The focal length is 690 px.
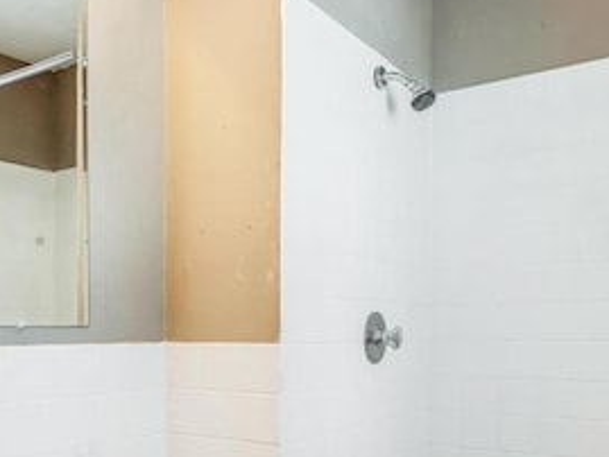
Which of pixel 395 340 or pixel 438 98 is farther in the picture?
pixel 438 98

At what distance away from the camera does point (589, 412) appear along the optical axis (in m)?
2.04

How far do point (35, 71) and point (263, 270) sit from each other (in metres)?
0.65

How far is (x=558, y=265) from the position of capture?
2.13 m

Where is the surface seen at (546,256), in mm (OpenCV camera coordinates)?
(703, 96, 2152)

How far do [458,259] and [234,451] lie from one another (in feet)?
3.51

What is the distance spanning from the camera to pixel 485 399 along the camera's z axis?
2.18 metres

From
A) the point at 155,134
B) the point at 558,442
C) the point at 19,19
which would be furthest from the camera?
the point at 558,442

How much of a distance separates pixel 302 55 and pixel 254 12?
0.48 ft

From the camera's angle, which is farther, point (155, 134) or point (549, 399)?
point (549, 399)

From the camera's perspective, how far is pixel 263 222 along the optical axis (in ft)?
5.10

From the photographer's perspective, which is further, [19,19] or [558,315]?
[558,315]

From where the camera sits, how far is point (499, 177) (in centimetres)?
226

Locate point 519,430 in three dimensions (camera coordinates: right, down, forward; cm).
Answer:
(64, 62, 212)

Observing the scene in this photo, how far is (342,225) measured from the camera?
1.81 m

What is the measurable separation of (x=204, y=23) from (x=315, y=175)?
45cm

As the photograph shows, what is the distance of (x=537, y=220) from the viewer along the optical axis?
7.15 feet

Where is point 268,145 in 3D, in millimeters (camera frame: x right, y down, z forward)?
(-89, -179, 1576)

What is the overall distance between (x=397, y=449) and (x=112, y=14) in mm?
1424

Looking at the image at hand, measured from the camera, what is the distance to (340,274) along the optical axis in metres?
1.78

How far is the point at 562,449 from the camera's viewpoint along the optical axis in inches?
81.0

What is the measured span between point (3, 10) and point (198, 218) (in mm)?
604

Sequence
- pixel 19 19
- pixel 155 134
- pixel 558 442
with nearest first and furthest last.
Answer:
1. pixel 19 19
2. pixel 155 134
3. pixel 558 442
